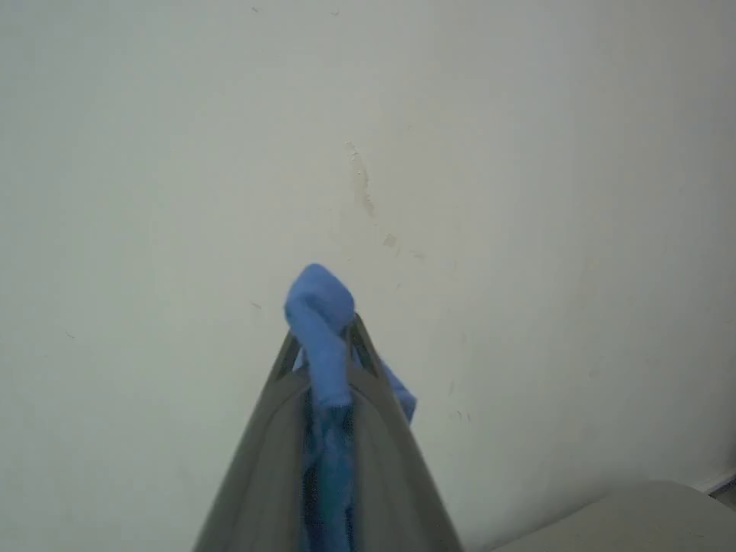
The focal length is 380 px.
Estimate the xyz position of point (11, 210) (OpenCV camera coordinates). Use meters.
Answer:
(-0.340, -0.062, 0.325)

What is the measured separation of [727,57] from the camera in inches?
22.08

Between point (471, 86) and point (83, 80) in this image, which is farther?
point (471, 86)

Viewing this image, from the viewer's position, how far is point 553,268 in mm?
538

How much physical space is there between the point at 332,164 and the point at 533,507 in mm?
670

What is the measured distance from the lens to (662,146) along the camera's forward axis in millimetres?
554

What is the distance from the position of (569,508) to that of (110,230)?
855mm

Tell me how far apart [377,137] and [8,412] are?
499mm

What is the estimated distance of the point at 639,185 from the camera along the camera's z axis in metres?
0.56

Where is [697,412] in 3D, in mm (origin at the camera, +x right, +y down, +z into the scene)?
(620, 258, 736)

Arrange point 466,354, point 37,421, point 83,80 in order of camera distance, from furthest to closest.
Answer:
point 466,354 → point 37,421 → point 83,80

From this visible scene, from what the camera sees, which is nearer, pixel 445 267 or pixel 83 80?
pixel 83 80

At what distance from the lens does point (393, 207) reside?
450 mm

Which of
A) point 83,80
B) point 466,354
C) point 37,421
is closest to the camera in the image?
point 83,80

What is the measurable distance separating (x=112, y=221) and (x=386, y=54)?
13.31 inches

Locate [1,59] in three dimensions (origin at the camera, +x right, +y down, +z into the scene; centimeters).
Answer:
(-32.7, -19.5, 29.5)

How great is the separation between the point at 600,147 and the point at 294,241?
0.43 metres

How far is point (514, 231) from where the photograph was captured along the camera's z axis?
507 millimetres

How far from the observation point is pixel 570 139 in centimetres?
50.5

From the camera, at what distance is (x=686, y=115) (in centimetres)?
55.7

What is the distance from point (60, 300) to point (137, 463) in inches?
8.42

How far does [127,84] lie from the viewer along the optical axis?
0.33 metres

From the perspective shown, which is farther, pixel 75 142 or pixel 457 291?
pixel 457 291
